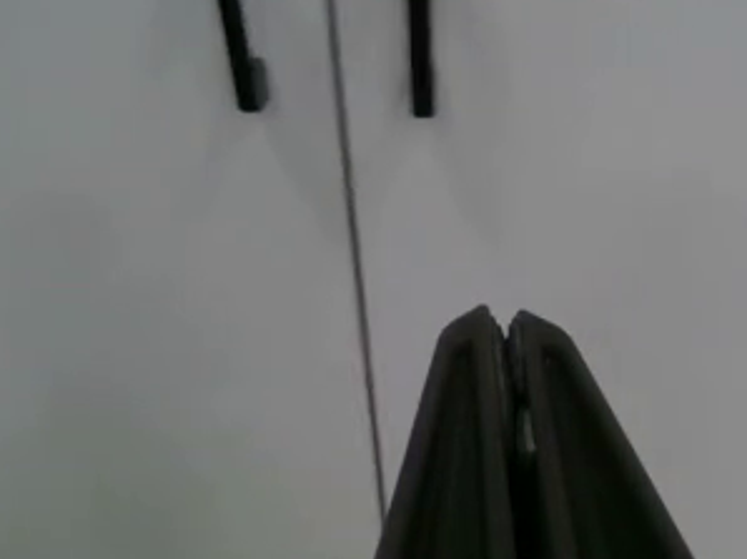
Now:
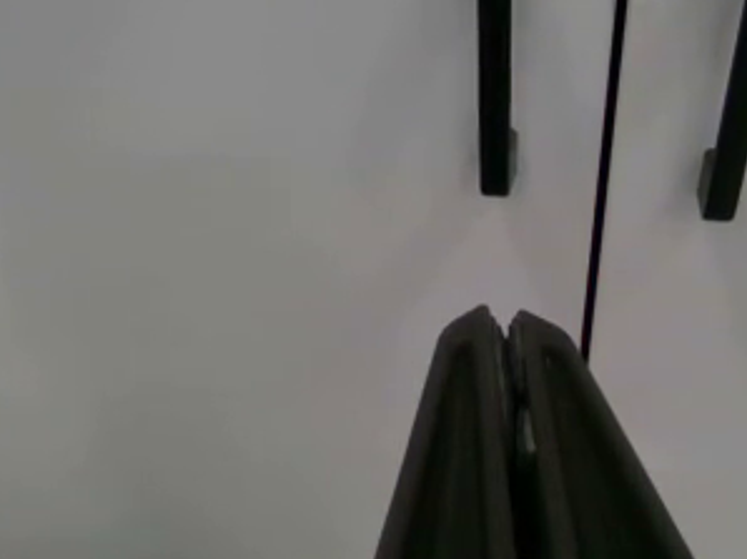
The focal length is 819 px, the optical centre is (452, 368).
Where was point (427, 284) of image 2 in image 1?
[216, 201]
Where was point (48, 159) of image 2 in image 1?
out of view
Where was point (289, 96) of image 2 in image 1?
[72, 41]
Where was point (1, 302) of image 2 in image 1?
out of view
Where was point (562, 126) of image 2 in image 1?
[297, 50]
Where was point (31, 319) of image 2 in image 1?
out of view
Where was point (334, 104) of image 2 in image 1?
[111, 45]
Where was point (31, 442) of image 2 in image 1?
out of view
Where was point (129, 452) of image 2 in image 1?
out of view
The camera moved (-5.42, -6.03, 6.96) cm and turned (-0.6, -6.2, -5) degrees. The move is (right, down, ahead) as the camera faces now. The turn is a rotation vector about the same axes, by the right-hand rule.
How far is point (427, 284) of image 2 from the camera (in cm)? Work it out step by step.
Match in image 1: (216, 201)
Lens distortion: small
With the camera's turn undone = (216, 201) rotated by (0.6, 6.2, 5) degrees = (324, 180)
Disparity in y = 180 − 284 = -104 px
Pixels from centre = 180 − 368 = -188 px
Depth = (focal length × move down − pixels from centre × move ahead) / disparity = (819 × (-6.03) − (-188) × 6.96) / (-104) = (-4938.57 − (-1308.48)) / (-104) = -3630.09 / (-104) = 34.9 cm
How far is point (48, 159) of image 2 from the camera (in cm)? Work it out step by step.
Match in image 1: out of view, so can't triangulate
Estimated depth ≈ 32.8 cm
